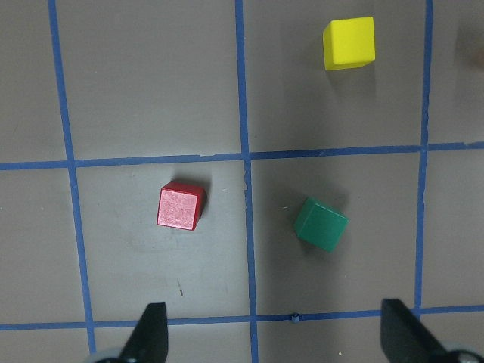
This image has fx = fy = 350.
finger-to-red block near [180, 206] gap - 289 millimetres
